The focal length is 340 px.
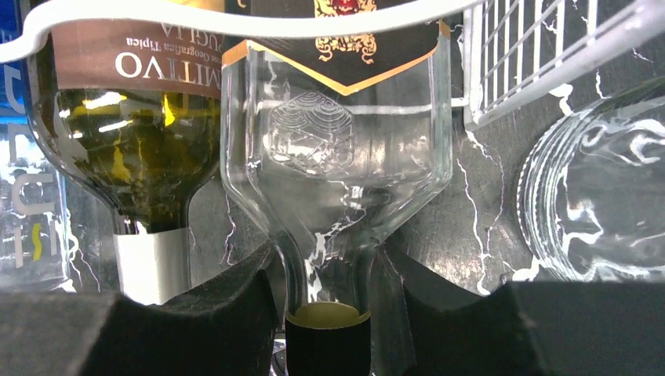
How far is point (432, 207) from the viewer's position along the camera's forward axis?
0.17 metres

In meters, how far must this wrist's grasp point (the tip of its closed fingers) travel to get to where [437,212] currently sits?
0.06

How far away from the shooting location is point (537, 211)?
15.9cm

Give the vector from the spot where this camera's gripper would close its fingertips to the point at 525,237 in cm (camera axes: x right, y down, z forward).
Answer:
(9.3, 0.3, 1.2)

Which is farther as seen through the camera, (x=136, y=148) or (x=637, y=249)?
(x=637, y=249)

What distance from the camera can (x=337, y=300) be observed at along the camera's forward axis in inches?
4.05

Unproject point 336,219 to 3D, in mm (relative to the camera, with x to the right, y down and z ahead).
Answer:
(1, 8, 99)

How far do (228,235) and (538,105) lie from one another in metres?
0.17

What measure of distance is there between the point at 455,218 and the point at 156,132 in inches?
5.31

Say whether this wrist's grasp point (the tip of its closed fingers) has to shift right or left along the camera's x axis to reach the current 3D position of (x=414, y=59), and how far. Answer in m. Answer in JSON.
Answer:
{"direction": "right", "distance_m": 0.023}

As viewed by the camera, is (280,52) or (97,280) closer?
(280,52)

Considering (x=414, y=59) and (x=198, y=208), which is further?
(x=198, y=208)

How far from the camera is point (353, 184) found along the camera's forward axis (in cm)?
9.4

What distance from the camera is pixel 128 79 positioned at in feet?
0.35

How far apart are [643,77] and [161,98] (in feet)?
0.65

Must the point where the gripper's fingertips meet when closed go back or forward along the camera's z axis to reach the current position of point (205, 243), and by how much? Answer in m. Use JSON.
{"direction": "forward", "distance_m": 0.041}

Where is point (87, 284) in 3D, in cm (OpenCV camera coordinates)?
(-15.0, 5.7, 20.5)

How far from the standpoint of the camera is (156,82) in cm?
11.2

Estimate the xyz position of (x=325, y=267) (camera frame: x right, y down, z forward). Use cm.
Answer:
(-0.2, 2.3, 10.3)

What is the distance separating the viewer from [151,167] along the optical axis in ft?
0.41

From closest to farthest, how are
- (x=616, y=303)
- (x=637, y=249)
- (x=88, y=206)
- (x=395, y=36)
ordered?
(x=616, y=303) → (x=395, y=36) → (x=637, y=249) → (x=88, y=206)

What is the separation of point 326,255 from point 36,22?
0.11 meters

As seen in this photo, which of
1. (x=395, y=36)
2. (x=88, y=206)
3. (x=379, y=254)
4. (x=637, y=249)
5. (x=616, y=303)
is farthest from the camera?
(x=88, y=206)

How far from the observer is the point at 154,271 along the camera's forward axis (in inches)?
5.45

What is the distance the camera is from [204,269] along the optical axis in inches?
7.51

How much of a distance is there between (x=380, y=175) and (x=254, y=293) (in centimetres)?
4.4
